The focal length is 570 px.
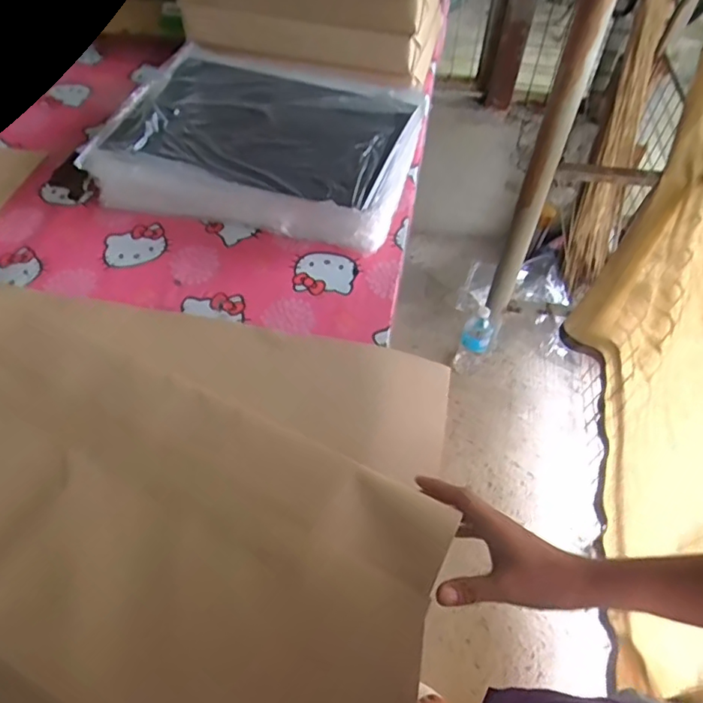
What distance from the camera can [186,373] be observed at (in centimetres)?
57.1

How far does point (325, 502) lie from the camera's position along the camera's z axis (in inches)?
18.92

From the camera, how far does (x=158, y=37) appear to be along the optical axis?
1.037 metres

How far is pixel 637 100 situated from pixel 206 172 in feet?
3.840

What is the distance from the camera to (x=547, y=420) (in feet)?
5.570

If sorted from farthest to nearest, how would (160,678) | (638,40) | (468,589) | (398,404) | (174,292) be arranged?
(638,40) → (174,292) → (398,404) → (468,589) → (160,678)

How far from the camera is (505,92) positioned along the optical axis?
169.6cm

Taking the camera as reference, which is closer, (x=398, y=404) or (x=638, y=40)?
(x=398, y=404)

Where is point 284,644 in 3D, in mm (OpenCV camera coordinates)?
(-51, 221, 428)

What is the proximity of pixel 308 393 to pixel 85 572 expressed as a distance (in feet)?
0.853

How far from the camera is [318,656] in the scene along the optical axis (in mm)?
429

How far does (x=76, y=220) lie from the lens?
80.1 cm

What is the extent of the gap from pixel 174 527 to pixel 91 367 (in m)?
0.203

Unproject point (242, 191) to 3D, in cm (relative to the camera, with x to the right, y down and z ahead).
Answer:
(-14.5, -21.3, 75.3)

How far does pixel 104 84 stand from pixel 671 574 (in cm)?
112.4

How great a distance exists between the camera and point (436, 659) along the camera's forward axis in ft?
4.213

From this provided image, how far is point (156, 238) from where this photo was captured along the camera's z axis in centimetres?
77.6

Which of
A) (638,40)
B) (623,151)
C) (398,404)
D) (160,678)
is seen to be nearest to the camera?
(160,678)

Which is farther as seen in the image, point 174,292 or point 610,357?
point 610,357

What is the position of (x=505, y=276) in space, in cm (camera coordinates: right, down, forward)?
(42.4, -20.5, 155.9)

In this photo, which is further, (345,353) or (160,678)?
(345,353)

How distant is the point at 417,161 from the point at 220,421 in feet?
1.900

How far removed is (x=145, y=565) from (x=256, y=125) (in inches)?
24.38
